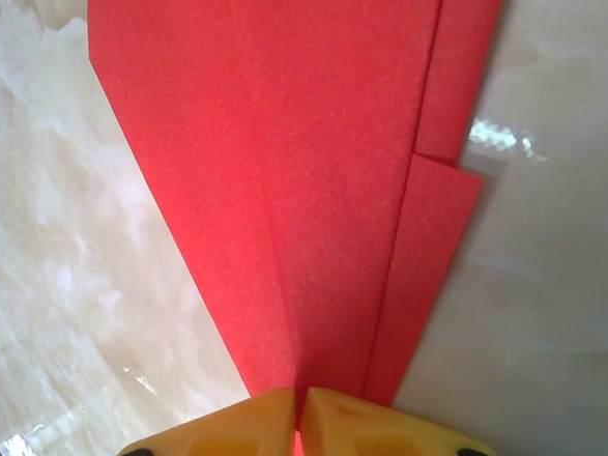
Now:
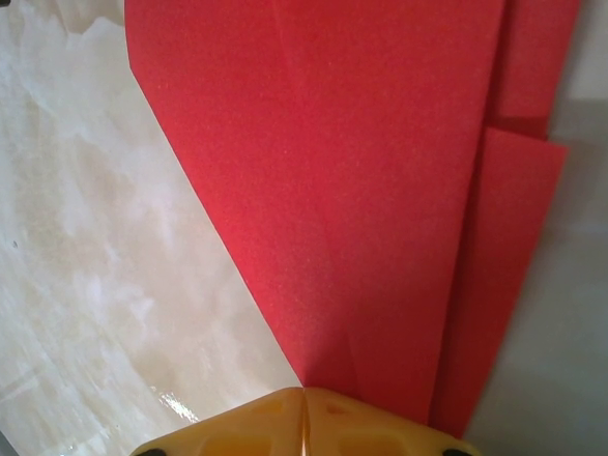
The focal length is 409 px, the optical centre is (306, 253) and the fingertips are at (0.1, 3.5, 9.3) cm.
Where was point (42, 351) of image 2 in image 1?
[11, 332]
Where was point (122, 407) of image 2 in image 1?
[89, 392]
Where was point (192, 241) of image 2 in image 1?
[158, 240]
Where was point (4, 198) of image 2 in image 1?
out of view
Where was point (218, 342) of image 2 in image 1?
[180, 336]
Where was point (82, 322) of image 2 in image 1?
[51, 308]
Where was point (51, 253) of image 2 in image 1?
[22, 239]
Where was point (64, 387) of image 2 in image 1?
[32, 368]
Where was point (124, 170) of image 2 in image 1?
[96, 167]
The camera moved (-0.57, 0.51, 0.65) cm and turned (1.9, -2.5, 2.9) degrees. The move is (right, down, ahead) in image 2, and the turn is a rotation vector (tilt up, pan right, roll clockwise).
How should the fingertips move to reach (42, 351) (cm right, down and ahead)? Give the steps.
In image 1: (11, 332)
Lens distortion: small
With the camera's turn undone = (11, 332) rotated by (-1.9, 2.5, -2.9) degrees = (40, 358)
Shift in y = 358 - 351 = 7 px, too small to triangulate
Depth by eye ≈ 19.1 cm
Right of the camera ≈ -12.5 cm
Down from the camera ≈ 4.7 cm
From the fingertips = (right, down, depth) - fingertips = (-12.5, 4.7, 19.1) - (0.1, 3.5, 9.3) = (-12.6, 1.2, 9.8) cm
Between the fingers? no
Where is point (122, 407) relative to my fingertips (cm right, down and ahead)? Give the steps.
In image 1: (89, 392)
Lens distortion: small
With the camera's turn undone = (89, 392) rotated by (-1.9, 2.5, -2.9) degrees = (116, 414)
Shift in y = 414 - 407 = 7 px, too small to triangulate
Depth by eye ≈ 15.3 cm
Right of the camera = (x - centre x) · depth / focal length = (122 - 306) · 15.3 / 409 = -6.9 cm
Down from the camera = (y - centre y) · depth / focal length = (407 - 253) · 15.3 / 409 = 5.8 cm
From the fingertips = (right, down, depth) - fingertips = (-6.9, 5.8, 15.3) - (0.1, 3.5, 9.3) = (-7.0, 2.3, 6.0) cm
Between the fingers? no
